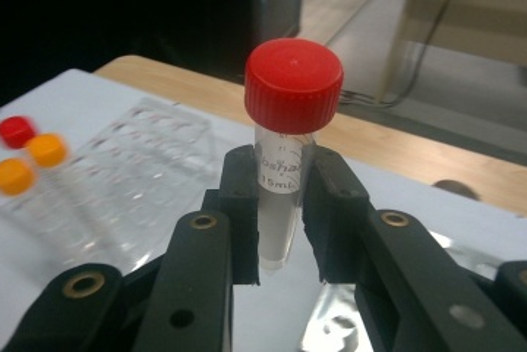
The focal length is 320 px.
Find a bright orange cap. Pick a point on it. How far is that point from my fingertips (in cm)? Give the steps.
Where the fingertips would meet: at (282, 200), depth ≈ 11.2 cm
Bright orange cap: at (47, 148), depth ≈ 18.9 cm
Ahead = object depth - fingertip depth = 18.9 - 11.2 = 7.7 cm
Right of the fingertips ≈ -13.4 cm
Down from the fingertips ≈ -2.5 cm
Total distance = √(ahead² + right² + down²) = √(7.7² + (-13.4)² + (-2.5)²) = 15.7 cm
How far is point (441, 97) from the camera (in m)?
1.605
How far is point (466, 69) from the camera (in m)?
1.789
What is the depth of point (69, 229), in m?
0.210
